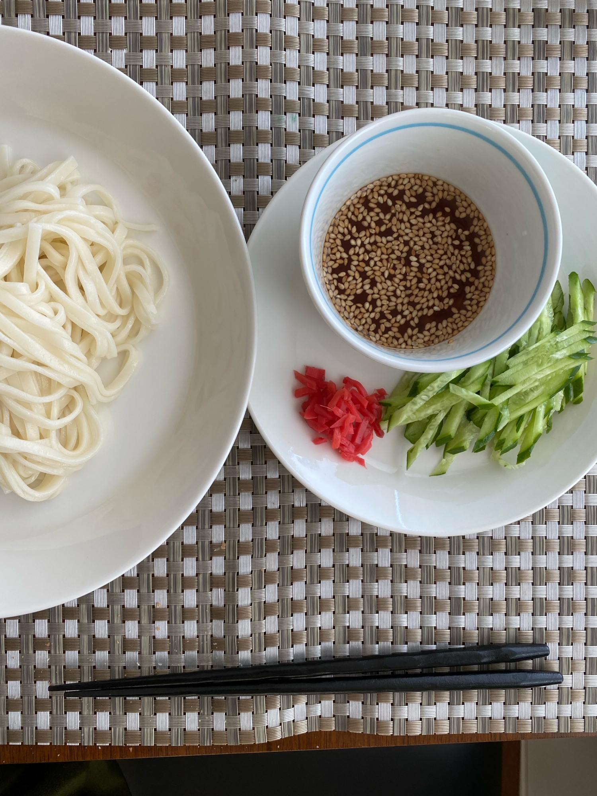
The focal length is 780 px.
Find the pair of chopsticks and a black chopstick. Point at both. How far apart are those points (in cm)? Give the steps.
Pair of chopsticks: at (339, 676), depth: about 35.5 cm
Black chopstick: at (334, 685), depth: about 34.6 cm
Offset across the image: about 0.3 cm
Depth offset = 35.5 - 34.6 = 0.9 cm
Distance = sqrt(offset across the image^2 + depth offset^2) = sqrt(0.3^2 + 0.9^2) = 0.9 cm
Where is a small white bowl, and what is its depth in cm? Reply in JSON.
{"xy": [484, 184], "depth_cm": 32.3}
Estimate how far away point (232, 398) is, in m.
0.310
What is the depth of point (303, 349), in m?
0.338
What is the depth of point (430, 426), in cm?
33.7
